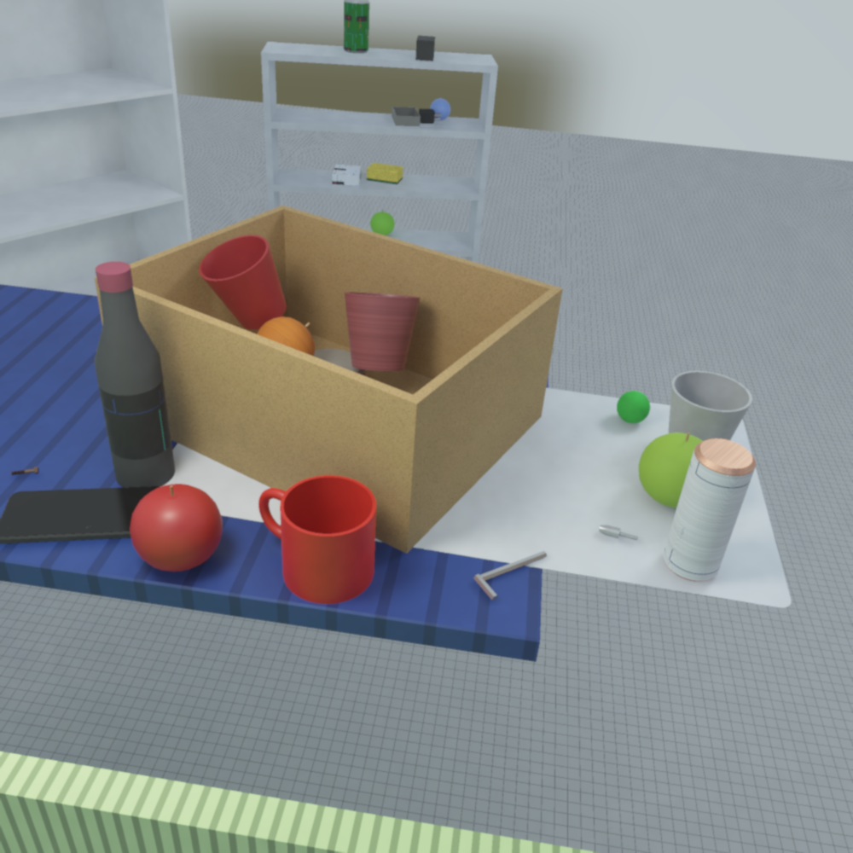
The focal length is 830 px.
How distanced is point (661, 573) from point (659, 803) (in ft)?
2.563

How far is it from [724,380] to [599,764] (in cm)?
80.0

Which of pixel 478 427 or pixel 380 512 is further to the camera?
pixel 478 427

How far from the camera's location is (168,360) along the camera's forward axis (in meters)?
0.858

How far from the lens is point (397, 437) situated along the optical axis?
729 mm

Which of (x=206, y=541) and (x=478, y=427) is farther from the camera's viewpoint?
(x=478, y=427)

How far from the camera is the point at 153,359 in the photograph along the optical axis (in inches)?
30.89

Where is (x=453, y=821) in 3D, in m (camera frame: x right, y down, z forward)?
(0.043, 0.636, 1.330)

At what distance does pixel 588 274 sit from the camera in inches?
126.87

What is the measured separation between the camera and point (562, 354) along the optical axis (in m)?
2.665

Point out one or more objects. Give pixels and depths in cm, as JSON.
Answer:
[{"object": "cup", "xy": [380, 329], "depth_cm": 94.5}]

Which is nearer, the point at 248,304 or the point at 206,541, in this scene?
the point at 206,541

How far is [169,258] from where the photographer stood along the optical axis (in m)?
0.929

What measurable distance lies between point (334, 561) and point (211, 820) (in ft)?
1.090

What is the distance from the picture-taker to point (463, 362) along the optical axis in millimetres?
761

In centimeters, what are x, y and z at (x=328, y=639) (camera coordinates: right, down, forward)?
(-19.2, 41.9, 162.7)

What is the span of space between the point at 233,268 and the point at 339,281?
0.143 m

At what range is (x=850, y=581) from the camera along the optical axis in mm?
1859
